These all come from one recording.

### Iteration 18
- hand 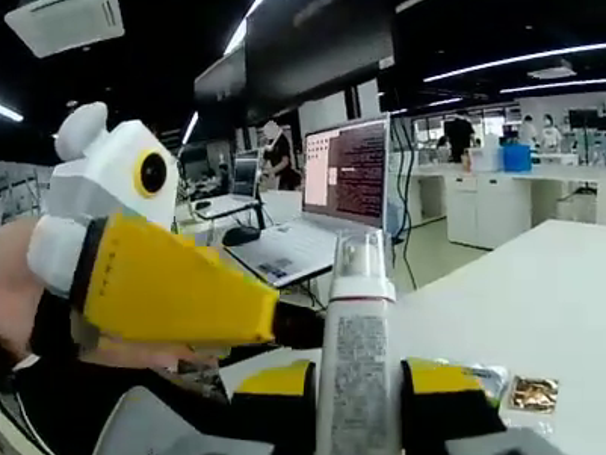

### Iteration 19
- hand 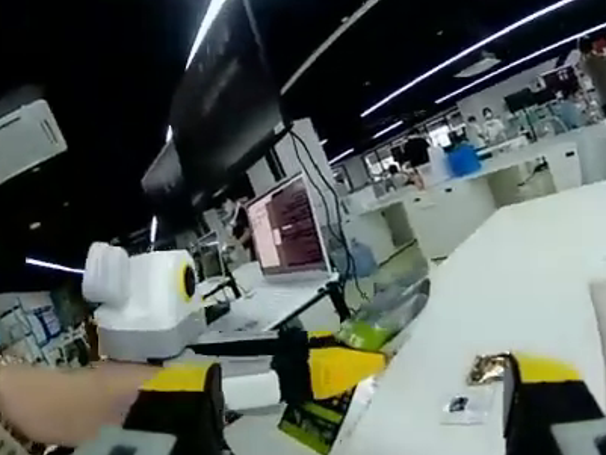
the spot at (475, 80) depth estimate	430.8 cm
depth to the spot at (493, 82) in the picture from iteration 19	425.0 cm
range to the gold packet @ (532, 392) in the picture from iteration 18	27.6 cm
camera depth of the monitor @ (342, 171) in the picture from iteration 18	71.0 cm
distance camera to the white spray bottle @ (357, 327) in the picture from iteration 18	10.8 cm
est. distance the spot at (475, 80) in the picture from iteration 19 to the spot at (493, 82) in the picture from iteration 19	35.0 cm
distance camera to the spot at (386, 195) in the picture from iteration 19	373.0 cm
